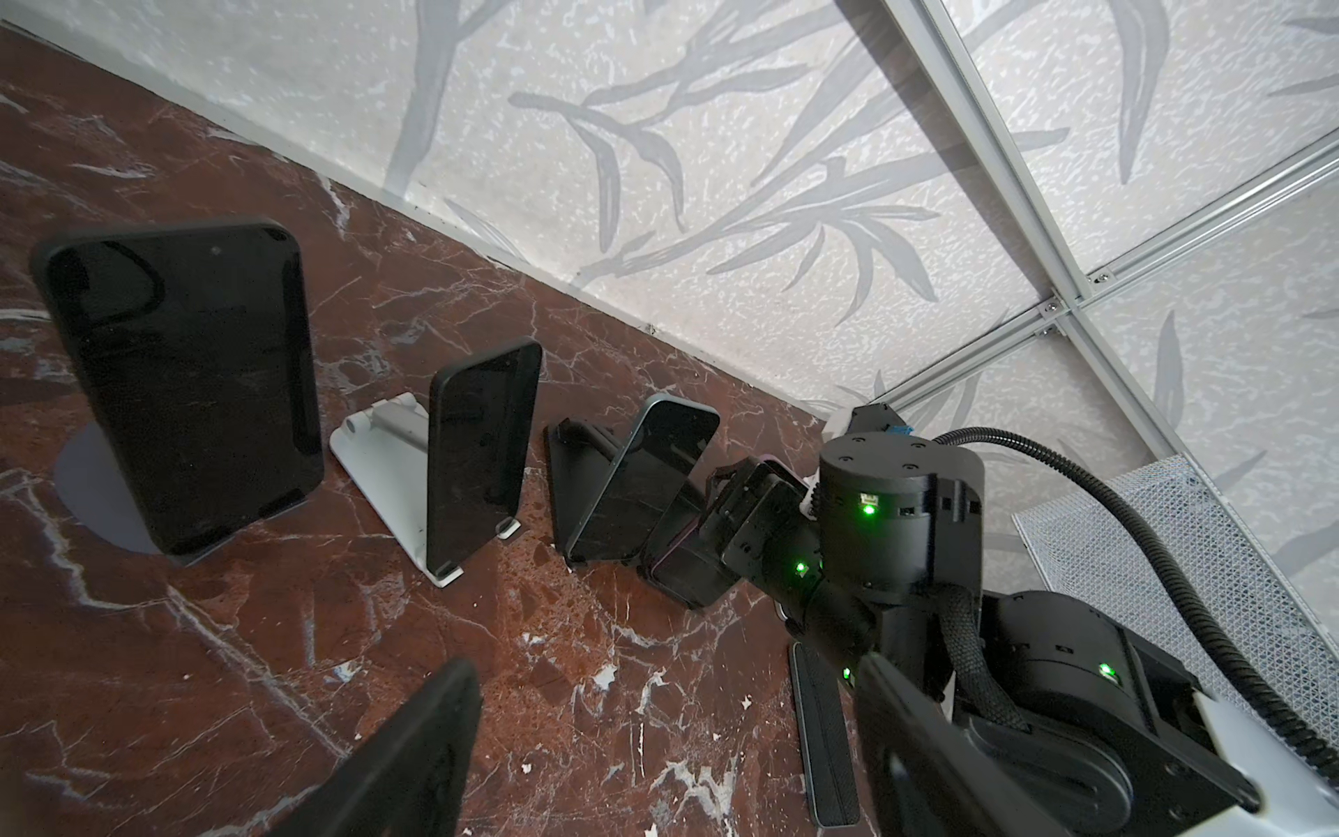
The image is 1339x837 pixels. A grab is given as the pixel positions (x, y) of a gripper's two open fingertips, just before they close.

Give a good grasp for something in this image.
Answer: [[492, 338], [550, 457]]

